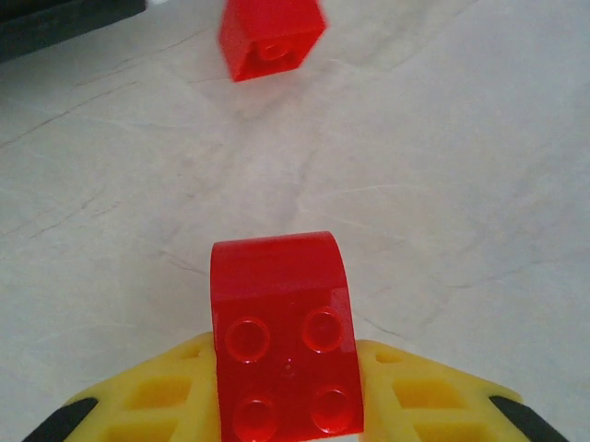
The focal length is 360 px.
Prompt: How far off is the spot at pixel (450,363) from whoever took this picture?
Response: 17 centimeters.

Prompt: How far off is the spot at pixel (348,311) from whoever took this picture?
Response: 8 centimeters.

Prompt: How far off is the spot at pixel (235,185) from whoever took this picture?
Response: 14 centimeters.

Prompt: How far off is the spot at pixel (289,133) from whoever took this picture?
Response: 15 centimeters.

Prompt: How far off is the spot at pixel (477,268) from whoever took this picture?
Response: 18 centimeters.

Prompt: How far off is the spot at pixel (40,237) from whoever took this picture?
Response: 12 centimeters.

